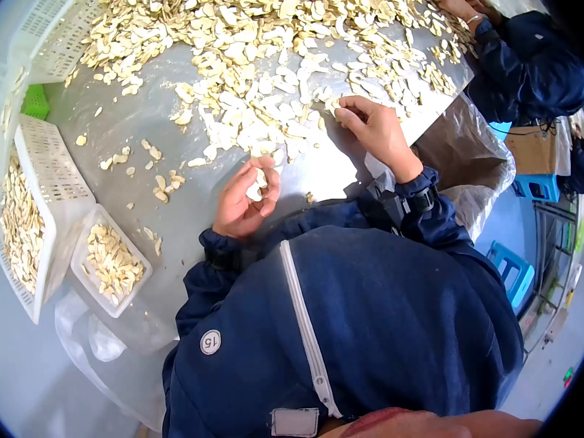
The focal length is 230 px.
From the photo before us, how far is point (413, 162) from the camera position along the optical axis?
29.3 cm

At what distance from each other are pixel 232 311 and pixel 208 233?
0.601ft

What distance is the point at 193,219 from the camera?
0.396 m

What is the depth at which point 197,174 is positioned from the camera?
1.237 feet

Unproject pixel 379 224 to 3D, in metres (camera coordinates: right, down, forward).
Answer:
(0.169, 0.012, 0.414)

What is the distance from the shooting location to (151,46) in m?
0.286

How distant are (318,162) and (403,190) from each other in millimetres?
155

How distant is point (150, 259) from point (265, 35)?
507 millimetres

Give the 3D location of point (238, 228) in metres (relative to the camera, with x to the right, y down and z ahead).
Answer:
(-0.088, 0.016, 0.361)

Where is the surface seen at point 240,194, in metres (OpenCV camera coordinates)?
(-0.077, -0.037, 0.331)

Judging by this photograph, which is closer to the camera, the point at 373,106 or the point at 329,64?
the point at 373,106

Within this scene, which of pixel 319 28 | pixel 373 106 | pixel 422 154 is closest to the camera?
pixel 373 106

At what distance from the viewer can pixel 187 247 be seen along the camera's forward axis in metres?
0.409

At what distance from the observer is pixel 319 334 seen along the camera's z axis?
6.63 inches

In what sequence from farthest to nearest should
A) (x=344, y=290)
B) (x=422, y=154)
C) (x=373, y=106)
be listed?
(x=422, y=154)
(x=373, y=106)
(x=344, y=290)

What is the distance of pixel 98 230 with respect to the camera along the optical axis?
376mm

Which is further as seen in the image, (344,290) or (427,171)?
(427,171)

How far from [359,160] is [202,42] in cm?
37.3

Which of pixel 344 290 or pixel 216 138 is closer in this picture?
pixel 344 290

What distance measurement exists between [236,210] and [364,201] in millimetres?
229

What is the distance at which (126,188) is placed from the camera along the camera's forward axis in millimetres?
370

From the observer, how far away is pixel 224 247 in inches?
14.12

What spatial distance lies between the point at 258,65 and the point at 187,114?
159mm
